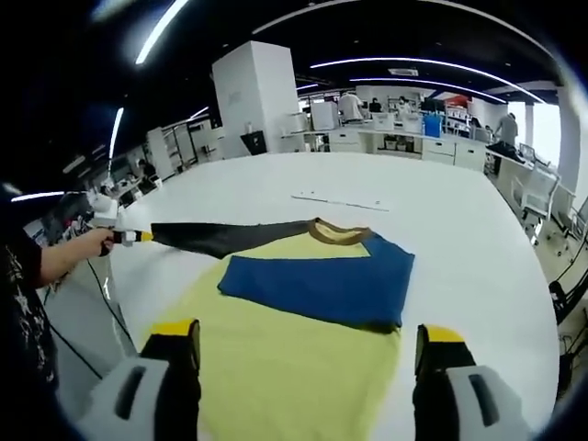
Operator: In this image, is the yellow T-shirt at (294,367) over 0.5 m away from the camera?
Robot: No
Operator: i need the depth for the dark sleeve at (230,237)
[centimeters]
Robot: 44.8 cm
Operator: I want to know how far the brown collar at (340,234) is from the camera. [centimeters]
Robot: 39.3 cm
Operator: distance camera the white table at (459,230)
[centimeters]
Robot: 34.4 cm
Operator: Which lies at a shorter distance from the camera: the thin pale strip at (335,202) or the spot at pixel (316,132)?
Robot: The thin pale strip at (335,202)
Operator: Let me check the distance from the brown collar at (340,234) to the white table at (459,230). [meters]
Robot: 0.291 m
